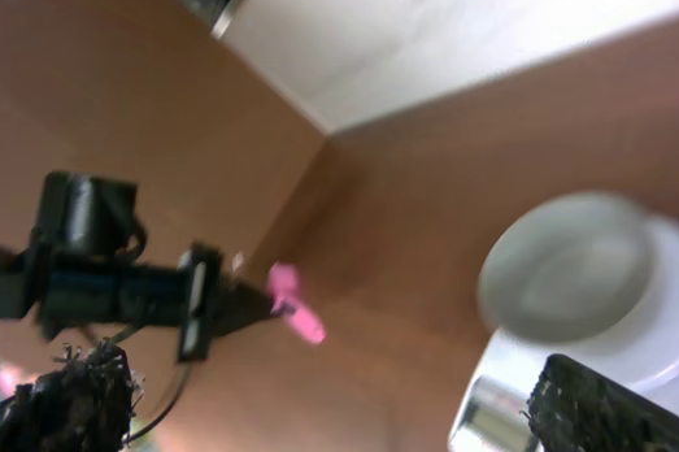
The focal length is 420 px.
Query: Under 16 cm from my fingertips to the pink scoop? (yes/no)
Result: no
Query: How far should you strafe to line up with the white scale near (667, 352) in centimeters? Round it. Number only. Count right as positive.
Result: 20
Query: What distance separates the white scale from the camera in centimeters? Round it. Number only.
Result: 26
